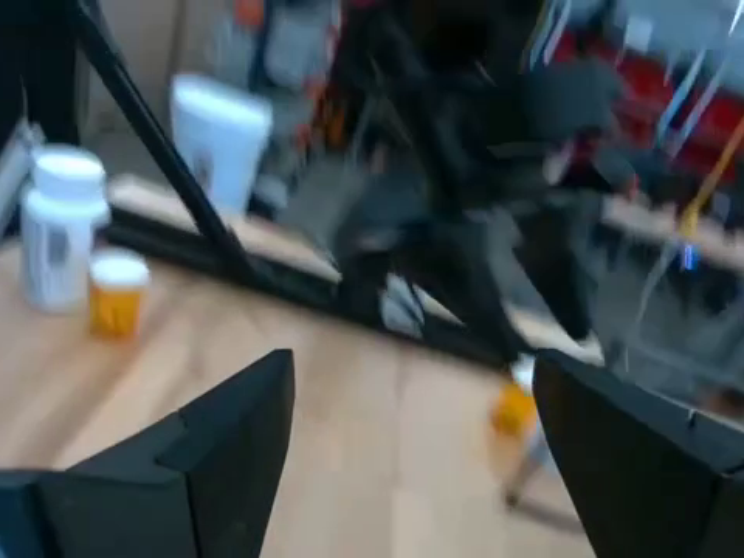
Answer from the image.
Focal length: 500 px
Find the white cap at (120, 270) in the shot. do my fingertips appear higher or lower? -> lower
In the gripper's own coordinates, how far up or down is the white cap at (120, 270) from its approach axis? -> 82 mm down
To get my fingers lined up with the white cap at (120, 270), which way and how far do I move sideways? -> 216 mm to the left
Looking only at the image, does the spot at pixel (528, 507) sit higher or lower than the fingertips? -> lower
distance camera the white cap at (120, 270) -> 417 mm
